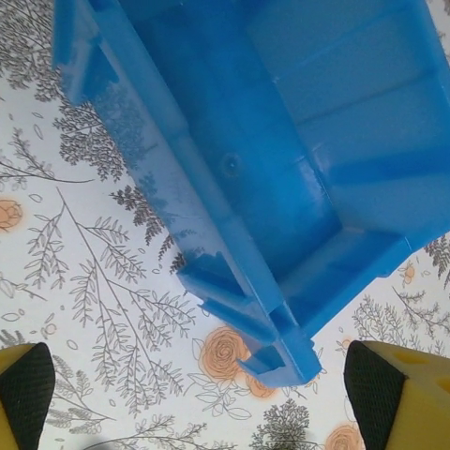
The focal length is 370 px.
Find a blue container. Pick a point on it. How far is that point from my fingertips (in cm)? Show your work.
Where the fingertips would meet: at (199, 359), depth ~ 9.4 cm
Blue container: at (294, 135), depth ~ 27.9 cm
Ahead = object depth - fingertip depth = 27.9 - 9.4 = 18.5 cm
Right of the fingertips ~ 7.6 cm
Down from the fingertips ~ -10.3 cm
Distance = sqrt(ahead**2 + right**2 + down**2) = sqrt(18.5**2 + 7.6**2 + (-10.3)**2) = 22.5 cm
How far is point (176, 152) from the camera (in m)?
0.129
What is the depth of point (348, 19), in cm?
20.1
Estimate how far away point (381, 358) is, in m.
0.077
